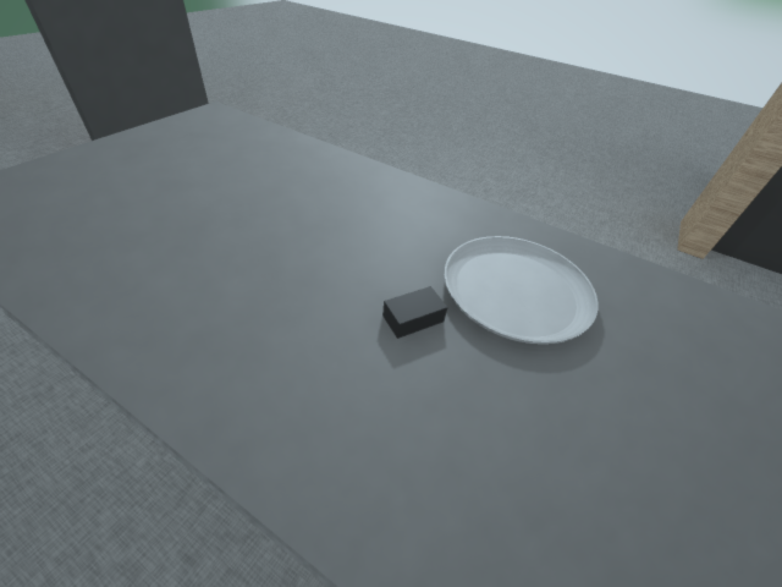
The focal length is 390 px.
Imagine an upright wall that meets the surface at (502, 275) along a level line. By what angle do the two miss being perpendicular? approx. 0 deg
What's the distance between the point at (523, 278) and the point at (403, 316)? approx. 0.205m
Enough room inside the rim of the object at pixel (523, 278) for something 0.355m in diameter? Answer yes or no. no
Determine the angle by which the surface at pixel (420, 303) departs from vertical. approx. 90 deg
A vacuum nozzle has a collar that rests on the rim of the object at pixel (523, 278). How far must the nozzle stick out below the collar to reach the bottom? approx. 0.016m
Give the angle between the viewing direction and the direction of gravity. approx. 45 deg
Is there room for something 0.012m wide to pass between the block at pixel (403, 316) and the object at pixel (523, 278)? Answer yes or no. yes
